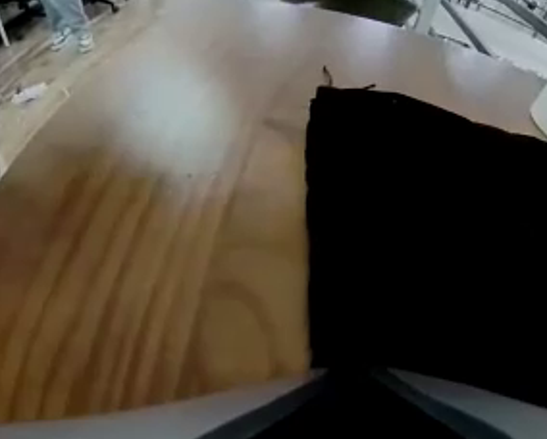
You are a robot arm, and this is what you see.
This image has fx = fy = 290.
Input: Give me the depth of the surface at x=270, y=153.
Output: 19.6 cm
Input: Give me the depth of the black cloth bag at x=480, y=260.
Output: 13.0 cm
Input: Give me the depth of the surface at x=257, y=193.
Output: 17.7 cm
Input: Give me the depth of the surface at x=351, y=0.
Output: 94.8 cm
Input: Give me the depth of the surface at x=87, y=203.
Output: 17.5 cm
